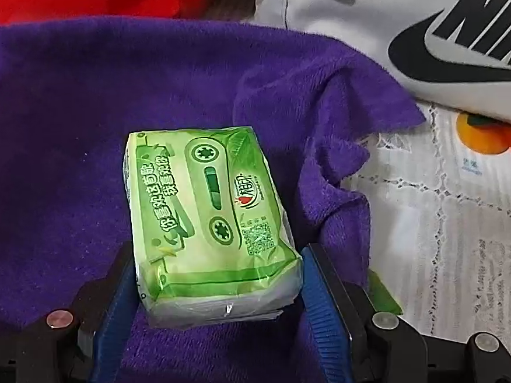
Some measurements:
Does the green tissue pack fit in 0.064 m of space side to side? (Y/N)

Y

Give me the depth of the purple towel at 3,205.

Roughly 0.179 m

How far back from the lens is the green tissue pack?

Roughly 0.109 m

